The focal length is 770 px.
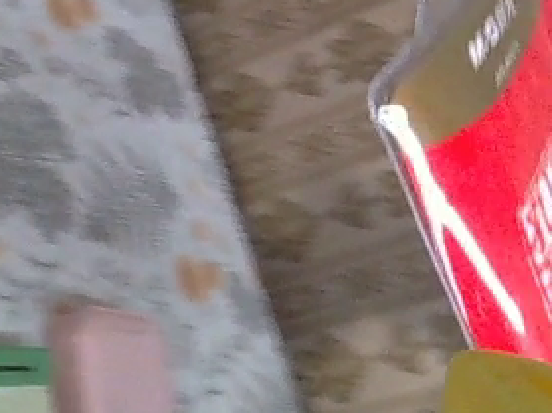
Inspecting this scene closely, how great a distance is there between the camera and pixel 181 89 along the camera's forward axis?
2.408ft

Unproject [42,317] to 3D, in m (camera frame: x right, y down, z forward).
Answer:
(-0.136, 0.065, 0.445)

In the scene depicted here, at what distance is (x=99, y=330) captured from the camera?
0.445m

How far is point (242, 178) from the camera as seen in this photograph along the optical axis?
82.4cm

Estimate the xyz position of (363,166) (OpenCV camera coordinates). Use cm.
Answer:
(8.3, -4.0, 78.1)

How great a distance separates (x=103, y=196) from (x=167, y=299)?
94 millimetres

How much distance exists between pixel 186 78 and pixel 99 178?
0.791ft

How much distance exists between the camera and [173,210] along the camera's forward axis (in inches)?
25.22

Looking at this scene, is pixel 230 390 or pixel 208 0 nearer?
pixel 230 390

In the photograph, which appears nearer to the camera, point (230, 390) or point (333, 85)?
point (230, 390)

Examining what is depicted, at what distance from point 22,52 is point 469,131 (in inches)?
16.57

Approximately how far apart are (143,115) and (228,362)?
214 mm

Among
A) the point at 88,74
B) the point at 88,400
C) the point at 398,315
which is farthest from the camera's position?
the point at 398,315

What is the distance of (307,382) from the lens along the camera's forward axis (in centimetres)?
80.5

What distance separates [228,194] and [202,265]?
0.118 metres

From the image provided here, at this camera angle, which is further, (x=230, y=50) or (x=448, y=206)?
(x=230, y=50)

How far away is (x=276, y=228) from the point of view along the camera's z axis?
0.813m

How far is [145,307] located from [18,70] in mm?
190

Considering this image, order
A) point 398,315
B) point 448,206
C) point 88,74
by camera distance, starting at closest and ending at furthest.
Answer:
point 448,206 → point 88,74 → point 398,315

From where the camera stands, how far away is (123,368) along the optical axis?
18.06 inches

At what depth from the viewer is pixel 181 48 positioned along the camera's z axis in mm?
769

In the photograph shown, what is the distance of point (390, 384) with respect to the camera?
77.7 centimetres

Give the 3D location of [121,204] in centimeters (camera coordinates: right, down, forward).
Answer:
(-11.5, -0.1, 56.9)
